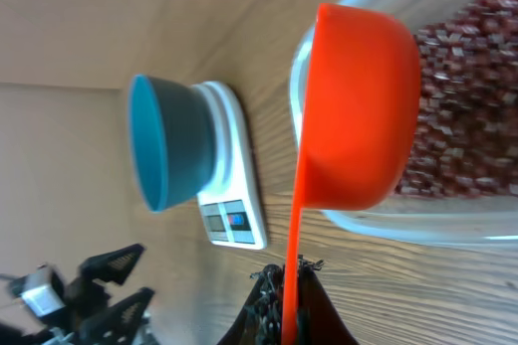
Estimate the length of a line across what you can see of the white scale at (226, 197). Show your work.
Real span ≈ 21.3 cm
Opposite edges: (208, 81), (237, 247)
Span in pixels = √((237 - 208)² + (247 - 81)²) = 169 px
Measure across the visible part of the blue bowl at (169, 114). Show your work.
Real span ≈ 13.6 cm
Opposite edges: (166, 80), (180, 202)
Span in pixels = √((180 - 166)² + (202 - 80)²) = 123 px
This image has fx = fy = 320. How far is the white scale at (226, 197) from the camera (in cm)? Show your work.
Depth = focal length × real span / span in pixels = 320 × 21.3 / 169 = 40.3 cm
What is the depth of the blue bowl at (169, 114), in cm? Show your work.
Depth = focal length × real span / span in pixels = 320 × 13.6 / 123 = 35.4 cm
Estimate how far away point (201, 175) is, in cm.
37.2
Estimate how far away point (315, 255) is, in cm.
31.4
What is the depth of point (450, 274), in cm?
20.5
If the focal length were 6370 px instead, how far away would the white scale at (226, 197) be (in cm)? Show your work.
Depth = focal length × real span / span in pixels = 6370 × 21.3 / 169 = 802.8 cm
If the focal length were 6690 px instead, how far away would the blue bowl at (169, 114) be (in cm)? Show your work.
Depth = focal length × real span / span in pixels = 6690 × 13.6 / 123 = 739.7 cm
